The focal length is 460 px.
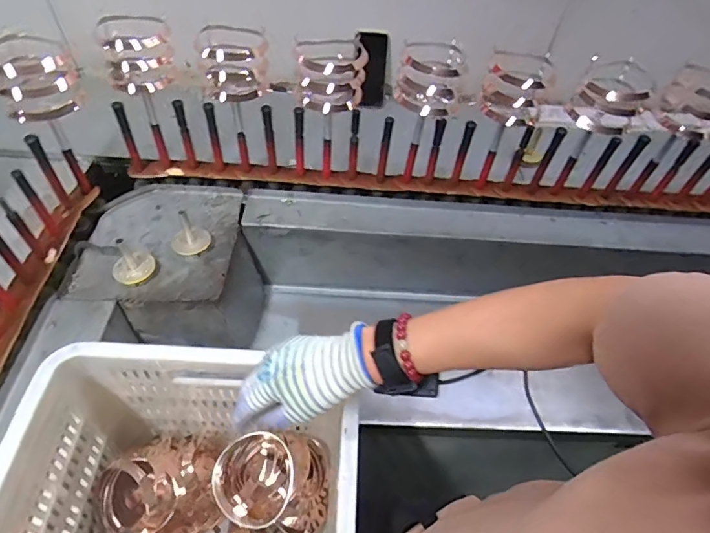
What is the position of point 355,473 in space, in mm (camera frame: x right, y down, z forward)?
(0, 212, 470)

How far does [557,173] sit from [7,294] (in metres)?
0.914

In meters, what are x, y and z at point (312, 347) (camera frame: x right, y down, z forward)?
(-0.043, 0.081, 0.459)

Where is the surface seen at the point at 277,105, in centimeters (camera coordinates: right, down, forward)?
(-18.5, -38.5, 109.7)

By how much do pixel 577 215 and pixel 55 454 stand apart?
867 mm

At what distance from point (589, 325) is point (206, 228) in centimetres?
64.4

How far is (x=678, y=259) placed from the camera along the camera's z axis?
79.0cm

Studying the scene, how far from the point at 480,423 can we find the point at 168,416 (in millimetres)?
505

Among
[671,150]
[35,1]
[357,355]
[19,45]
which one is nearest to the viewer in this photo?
[357,355]

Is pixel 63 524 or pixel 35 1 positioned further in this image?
pixel 35 1

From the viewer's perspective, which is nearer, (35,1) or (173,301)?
(173,301)

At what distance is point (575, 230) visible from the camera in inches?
32.53

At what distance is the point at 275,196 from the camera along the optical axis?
0.866m

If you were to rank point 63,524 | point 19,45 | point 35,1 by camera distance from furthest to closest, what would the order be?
1. point 35,1
2. point 19,45
3. point 63,524

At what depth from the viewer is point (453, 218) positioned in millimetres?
847

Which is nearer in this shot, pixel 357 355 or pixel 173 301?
pixel 357 355

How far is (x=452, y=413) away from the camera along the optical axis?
805 millimetres

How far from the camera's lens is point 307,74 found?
0.714 metres

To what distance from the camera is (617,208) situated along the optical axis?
0.835 m

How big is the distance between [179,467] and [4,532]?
20.7 cm

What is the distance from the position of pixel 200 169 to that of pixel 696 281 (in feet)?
2.575

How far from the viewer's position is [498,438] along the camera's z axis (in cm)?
79.7

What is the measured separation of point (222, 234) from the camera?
0.802 meters
